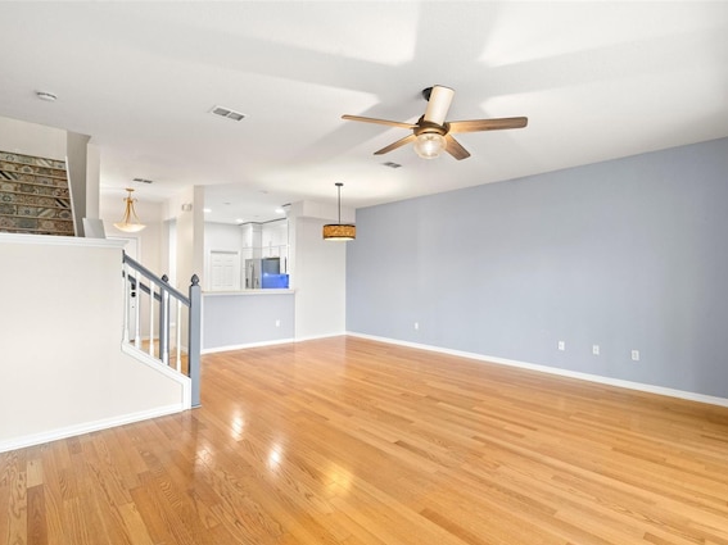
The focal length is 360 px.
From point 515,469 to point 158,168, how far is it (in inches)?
211

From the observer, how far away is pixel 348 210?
25.7 feet

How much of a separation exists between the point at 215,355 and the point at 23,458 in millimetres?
3225

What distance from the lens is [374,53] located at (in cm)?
228

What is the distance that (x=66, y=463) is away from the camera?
8.58 ft

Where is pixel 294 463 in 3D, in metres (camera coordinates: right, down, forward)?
(-0.48, 1.35, 2.56)

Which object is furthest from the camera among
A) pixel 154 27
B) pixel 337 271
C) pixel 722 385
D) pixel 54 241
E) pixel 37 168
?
pixel 337 271

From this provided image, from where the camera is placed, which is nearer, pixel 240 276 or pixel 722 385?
pixel 722 385

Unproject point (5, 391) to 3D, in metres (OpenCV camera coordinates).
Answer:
(-2.73, 0.91, 2.85)

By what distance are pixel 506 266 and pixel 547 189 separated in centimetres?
123

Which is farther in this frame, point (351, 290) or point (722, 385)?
point (351, 290)

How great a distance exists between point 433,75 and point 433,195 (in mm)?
3997

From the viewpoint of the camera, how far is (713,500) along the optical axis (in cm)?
207

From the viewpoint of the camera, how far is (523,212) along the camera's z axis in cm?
521

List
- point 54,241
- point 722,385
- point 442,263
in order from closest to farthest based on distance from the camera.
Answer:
point 54,241 → point 722,385 → point 442,263

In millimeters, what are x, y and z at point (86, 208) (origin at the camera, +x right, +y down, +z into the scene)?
(-3237, -752, 4333)

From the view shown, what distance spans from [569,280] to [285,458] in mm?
4127

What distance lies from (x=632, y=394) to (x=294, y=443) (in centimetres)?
376

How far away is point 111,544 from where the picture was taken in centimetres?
181

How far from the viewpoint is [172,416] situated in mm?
3465

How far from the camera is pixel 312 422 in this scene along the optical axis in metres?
3.27

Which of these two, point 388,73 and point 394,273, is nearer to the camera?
point 388,73

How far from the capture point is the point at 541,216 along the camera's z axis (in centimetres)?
502
